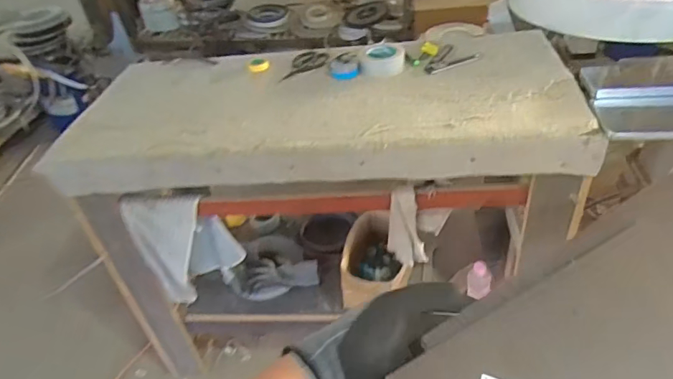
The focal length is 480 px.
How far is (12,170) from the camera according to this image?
2271 millimetres

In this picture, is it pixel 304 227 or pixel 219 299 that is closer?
pixel 219 299

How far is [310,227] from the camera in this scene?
1.649 meters

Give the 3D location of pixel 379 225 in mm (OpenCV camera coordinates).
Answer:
(132, 110, 1453)

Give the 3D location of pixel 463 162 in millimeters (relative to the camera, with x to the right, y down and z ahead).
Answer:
(265, -56, 993)

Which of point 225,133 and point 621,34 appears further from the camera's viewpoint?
point 621,34

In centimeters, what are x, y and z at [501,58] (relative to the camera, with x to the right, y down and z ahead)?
(40.7, -32.4, 118.0)

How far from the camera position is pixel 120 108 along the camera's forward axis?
118.9 cm

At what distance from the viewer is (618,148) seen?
1.334 metres

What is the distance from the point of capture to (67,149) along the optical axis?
1.040 m

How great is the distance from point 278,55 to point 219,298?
2.437 ft

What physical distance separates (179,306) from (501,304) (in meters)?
1.166

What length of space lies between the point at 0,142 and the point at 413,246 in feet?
6.990

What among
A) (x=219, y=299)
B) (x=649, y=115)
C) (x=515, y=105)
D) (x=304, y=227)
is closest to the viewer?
(x=515, y=105)

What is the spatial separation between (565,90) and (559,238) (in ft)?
1.064

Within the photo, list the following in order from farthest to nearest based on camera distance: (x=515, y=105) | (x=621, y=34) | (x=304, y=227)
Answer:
(x=304, y=227), (x=621, y=34), (x=515, y=105)

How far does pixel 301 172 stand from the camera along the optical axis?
100.1 centimetres

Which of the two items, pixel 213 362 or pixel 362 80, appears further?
pixel 213 362

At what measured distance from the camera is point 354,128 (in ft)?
3.350

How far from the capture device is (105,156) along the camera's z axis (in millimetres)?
1093

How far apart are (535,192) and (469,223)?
0.579m

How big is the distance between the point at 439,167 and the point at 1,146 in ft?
7.353

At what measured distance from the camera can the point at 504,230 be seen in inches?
66.75
